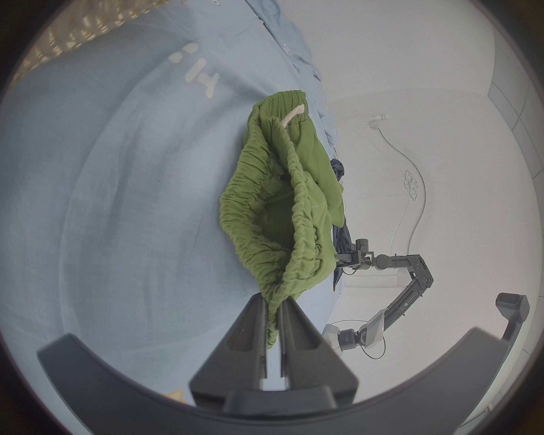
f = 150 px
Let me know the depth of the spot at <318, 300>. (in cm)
39.8 cm
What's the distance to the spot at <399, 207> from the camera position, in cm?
79.6 cm
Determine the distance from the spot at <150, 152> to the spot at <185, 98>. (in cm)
5.2 cm
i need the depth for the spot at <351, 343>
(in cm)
39.7 cm
